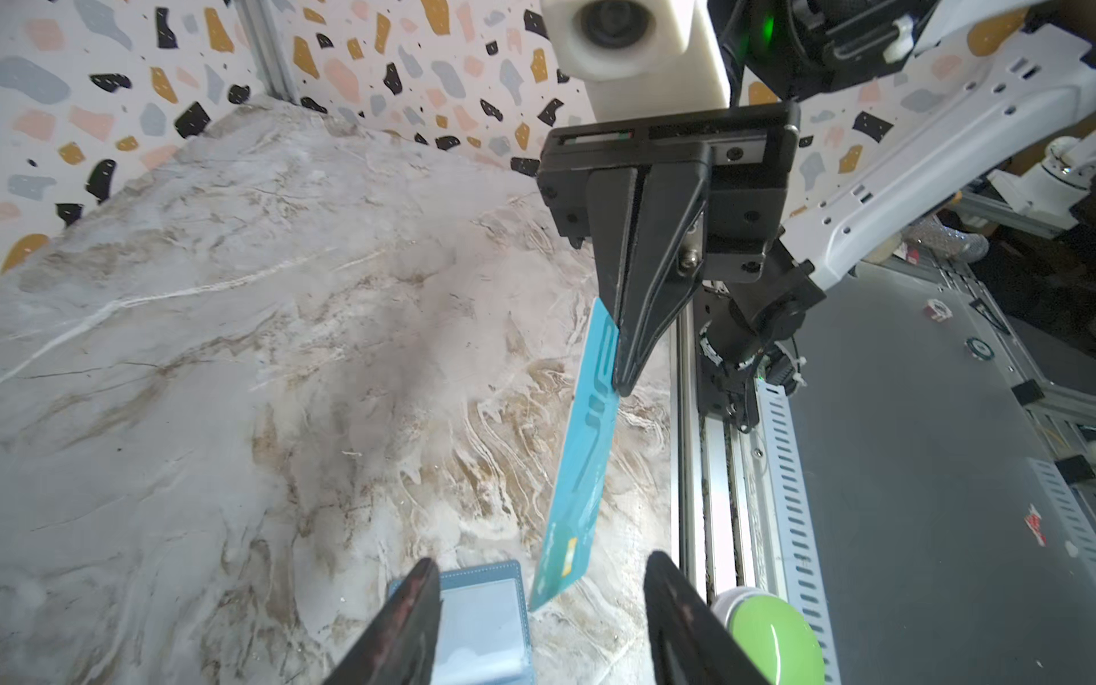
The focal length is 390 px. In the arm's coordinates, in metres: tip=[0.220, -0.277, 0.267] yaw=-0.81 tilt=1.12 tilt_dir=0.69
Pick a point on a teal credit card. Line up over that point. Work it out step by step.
Teal credit card: pixel (591, 424)
Spot straight below the gripper: (487, 644)
Offset right in the picture ≈ 0.021 m
Offset up in the picture ≈ 0.046 m
Picture right, in the arm's axes = (cos(yaw), sin(yaw)) = (cos(-0.81), sin(-0.81)) = (0.689, -0.724)
Picture up, in the arm's axes = (-sin(yaw), cos(yaw)) = (0.724, 0.689)
Move = offset right · picture right + offset up · picture up = 0.021 · (0.689, -0.724) + 0.046 · (0.724, 0.689) = (0.048, 0.016) m
Target = tip + move = (0.220, -0.277) + (0.048, 0.016) = (0.268, -0.261) m
Distance to move = √(0.048² + 0.016²) = 0.051 m
Lined up already (within 0.02 m)? 0.051 ≥ 0.02, so no
